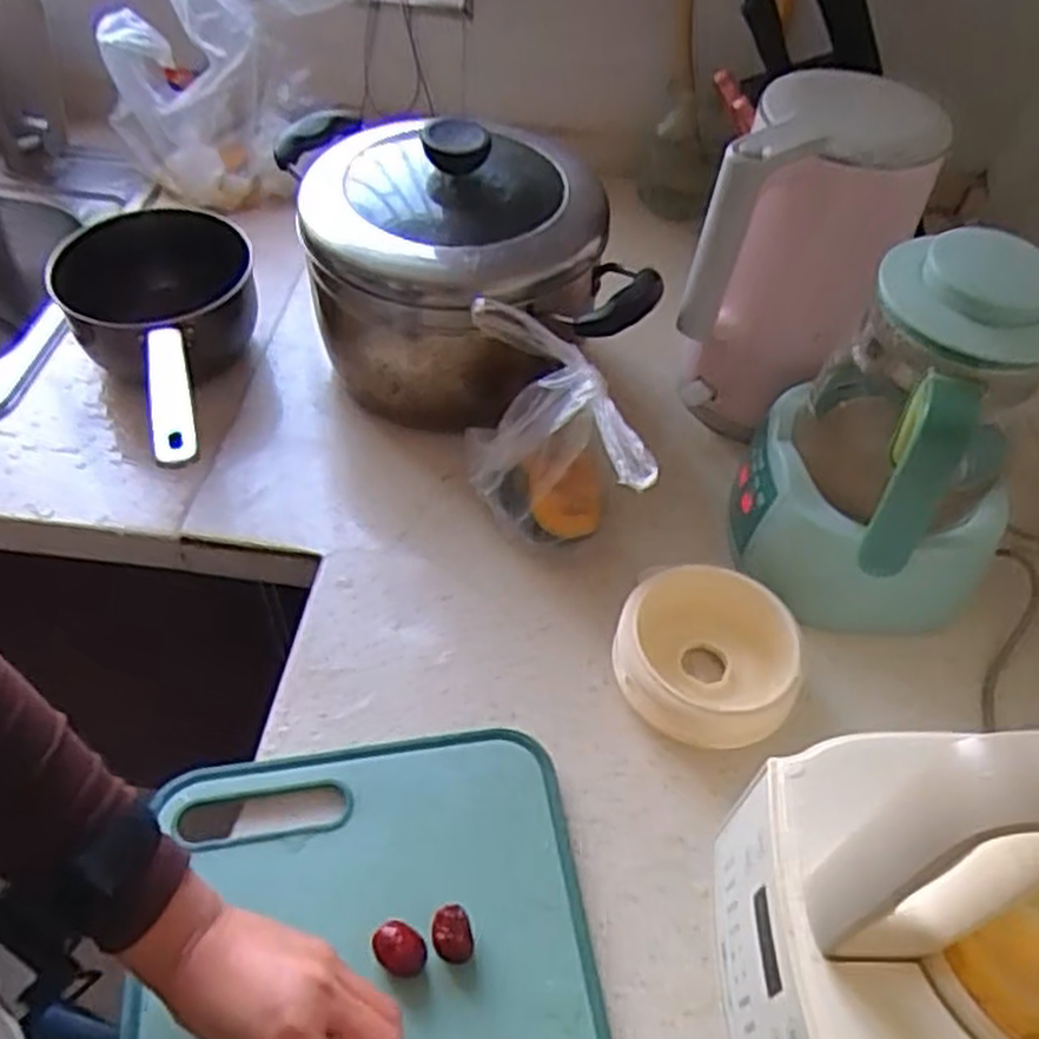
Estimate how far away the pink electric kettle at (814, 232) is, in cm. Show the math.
Opposite edges: (881, 76), (706, 426)
Actual size ≈ 29.6 cm
Size in the image = sqrt((881 - 706)^2 + (426 - 76)^2) = 391 px
Focal length ≈ 890 px
Distance = focal length * actual size / size in the image = 890 * 29.6 / 391 = 67.4 cm
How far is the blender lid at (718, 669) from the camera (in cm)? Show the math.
Opposite edges: (611, 655), (802, 655)
Actual size ≈ 12.7 cm
Size in the image = 802 - 611 = 191 px
Distance = focal length * actual size / size in the image = 890 * 12.7 / 191 = 59.2 cm
